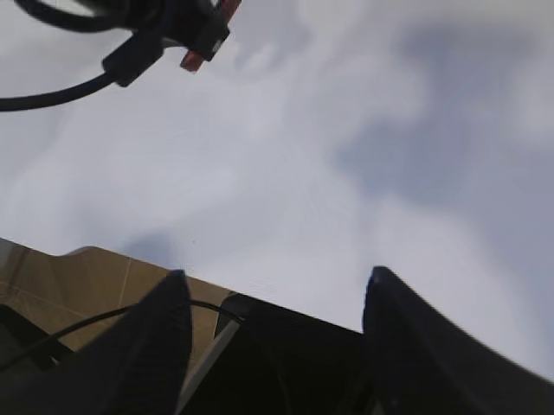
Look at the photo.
* **the point at (479,160) range from camera:** 33.8 cm
* **the point at (23,67) range from camera:** 53.4 cm
* **the point at (285,29) range from camera:** 40.9 cm
